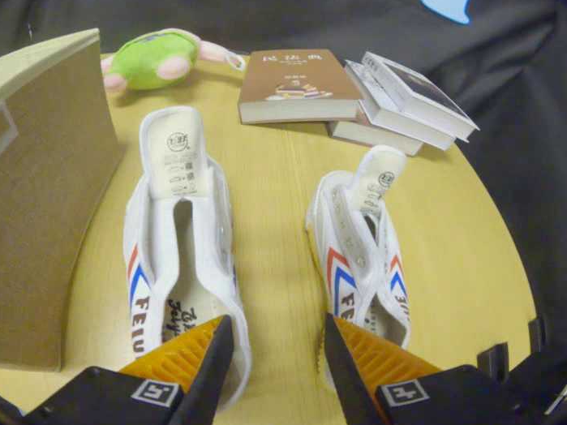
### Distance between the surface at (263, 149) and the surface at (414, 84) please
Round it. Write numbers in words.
Thirty-three centimetres.

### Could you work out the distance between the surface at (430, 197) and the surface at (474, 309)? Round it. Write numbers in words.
Twenty-one centimetres.

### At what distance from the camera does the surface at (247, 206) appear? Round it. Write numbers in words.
Twenty-nine centimetres.

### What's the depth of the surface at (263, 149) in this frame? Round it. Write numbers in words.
Thirty-five centimetres.

